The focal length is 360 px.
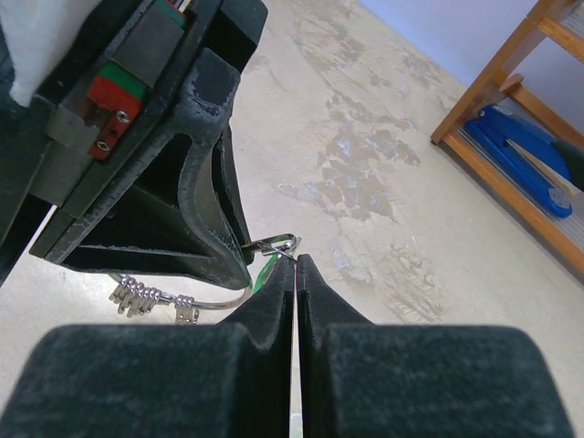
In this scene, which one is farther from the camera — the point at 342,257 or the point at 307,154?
the point at 307,154

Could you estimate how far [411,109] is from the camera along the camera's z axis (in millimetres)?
442

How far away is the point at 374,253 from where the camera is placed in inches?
12.91

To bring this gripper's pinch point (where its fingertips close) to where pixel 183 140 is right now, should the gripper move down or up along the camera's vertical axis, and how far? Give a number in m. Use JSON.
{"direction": "up", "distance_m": 0.036}

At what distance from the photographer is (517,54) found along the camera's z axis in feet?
1.071

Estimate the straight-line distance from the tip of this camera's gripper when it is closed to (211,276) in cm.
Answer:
4.1

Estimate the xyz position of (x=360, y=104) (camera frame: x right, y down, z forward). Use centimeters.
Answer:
(7.4, -14.1, 42.4)

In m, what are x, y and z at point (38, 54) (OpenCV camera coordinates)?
(-0.040, -0.026, 0.055)

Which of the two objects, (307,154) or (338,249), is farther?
(307,154)

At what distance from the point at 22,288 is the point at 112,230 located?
7.19 inches

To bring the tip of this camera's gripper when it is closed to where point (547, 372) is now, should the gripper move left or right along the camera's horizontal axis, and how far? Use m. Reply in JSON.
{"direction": "right", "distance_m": 0.024}

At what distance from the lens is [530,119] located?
18.59 inches

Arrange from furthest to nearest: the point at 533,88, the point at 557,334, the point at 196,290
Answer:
the point at 533,88
the point at 557,334
the point at 196,290

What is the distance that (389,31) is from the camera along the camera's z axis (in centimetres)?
51.9

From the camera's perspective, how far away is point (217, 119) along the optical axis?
0.069m

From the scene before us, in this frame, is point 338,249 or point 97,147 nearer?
point 97,147

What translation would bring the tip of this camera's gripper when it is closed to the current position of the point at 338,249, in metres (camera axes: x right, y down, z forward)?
(0.038, 0.007, 0.172)

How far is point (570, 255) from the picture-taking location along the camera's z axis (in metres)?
0.357

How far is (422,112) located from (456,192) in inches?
4.70

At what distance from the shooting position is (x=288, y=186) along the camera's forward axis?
341mm

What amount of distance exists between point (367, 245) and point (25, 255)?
0.271 metres

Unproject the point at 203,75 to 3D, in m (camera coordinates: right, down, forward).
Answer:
(-0.019, -0.029, 0.071)

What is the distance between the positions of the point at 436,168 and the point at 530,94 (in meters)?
0.203

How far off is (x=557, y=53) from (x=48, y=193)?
1.832 ft

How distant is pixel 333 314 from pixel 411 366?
54 millimetres

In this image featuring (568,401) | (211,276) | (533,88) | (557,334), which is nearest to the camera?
(211,276)

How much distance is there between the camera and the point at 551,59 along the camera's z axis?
0.445 metres
